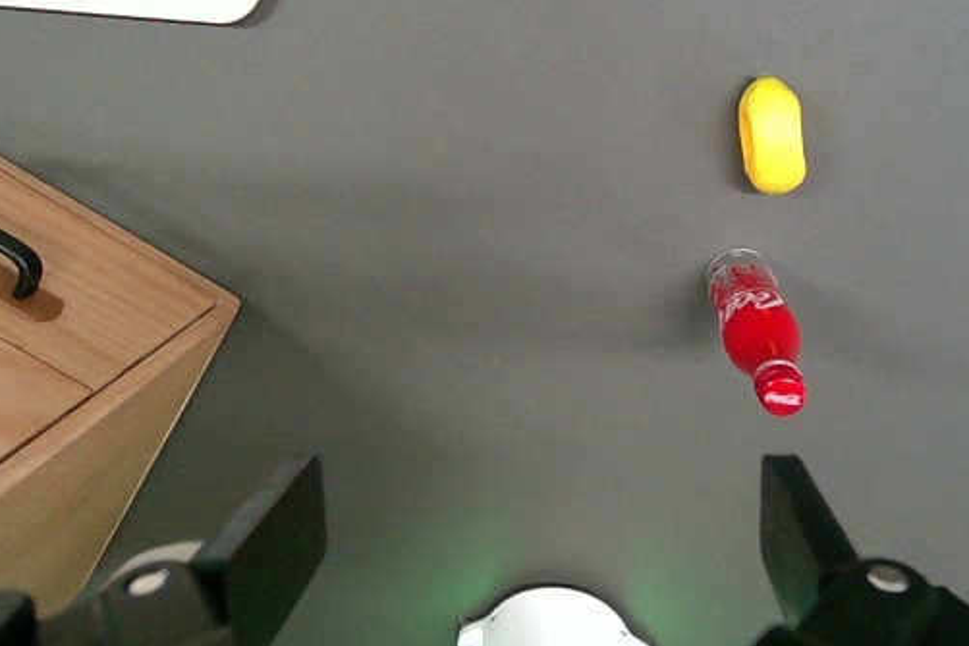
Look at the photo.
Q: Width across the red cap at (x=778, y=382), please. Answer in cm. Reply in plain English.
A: To grasp the red cap at (x=778, y=382), the gripper must open about 2.9 cm.
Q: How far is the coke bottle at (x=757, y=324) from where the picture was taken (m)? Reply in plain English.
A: The estimated depth of the coke bottle at (x=757, y=324) from the camera is 0.483 m.
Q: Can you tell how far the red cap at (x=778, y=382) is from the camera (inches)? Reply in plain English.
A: From where the picture was taken, the red cap at (x=778, y=382) is about 17.0 in away.
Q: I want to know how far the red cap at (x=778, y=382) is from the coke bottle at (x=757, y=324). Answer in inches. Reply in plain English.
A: The distance from the red cap at (x=778, y=382) to the coke bottle at (x=757, y=324) is 2.3 in.
